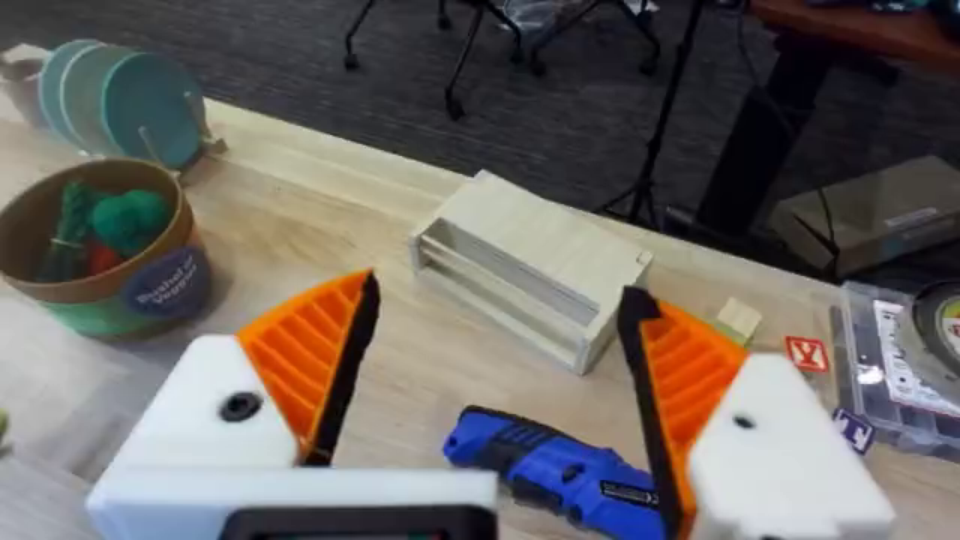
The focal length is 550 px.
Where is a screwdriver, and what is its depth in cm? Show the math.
Position in the image: (555, 461)
Endpoints: (547, 509), (574, 439)
Size in pixels = √((574 − 547)² + (509 − 439)²) = 75 px
Real size ≈ 4.9 cm
Distance = focal length × real size / size in pixels = 550 × 4.9 / 75 = 35.9 cm
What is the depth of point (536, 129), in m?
2.095
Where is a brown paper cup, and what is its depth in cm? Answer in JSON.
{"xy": [104, 257], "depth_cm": 45.4}
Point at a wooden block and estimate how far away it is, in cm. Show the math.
Position in the image: (524, 270)
Endpoints: (492, 318), (562, 205)
Size in pixels = √((562 − 492)² + (318 − 205)²) = 133 px
Real size ≈ 12.2 cm
Distance = focal length × real size / size in pixels = 550 × 12.2 / 133 = 50.5 cm
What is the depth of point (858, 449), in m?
0.386
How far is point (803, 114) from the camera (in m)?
1.285
